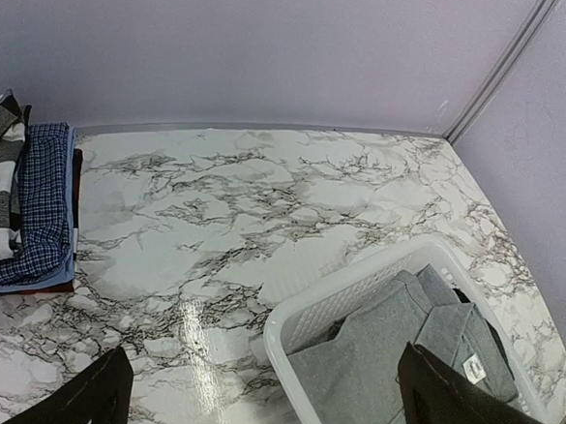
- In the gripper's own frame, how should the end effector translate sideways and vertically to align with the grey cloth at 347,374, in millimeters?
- 74 mm right, 156 mm down
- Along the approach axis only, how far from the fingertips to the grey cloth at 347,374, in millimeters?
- 105 mm
